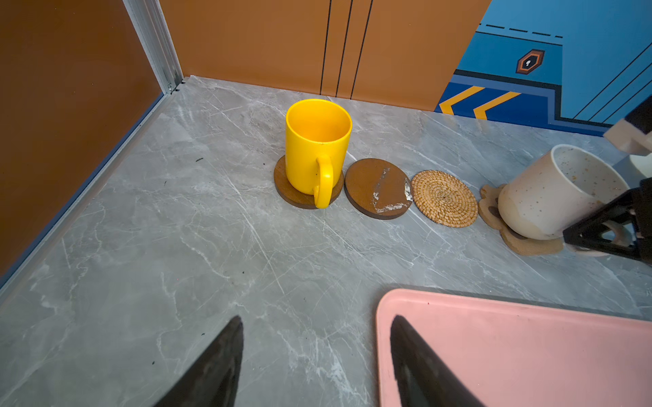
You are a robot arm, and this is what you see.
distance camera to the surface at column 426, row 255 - 31.0 centimeters.
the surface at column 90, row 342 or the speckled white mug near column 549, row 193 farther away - The speckled white mug near column 549, row 193.
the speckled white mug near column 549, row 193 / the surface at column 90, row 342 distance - 52.5 centimeters.
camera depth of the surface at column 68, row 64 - 32.8 centimeters.
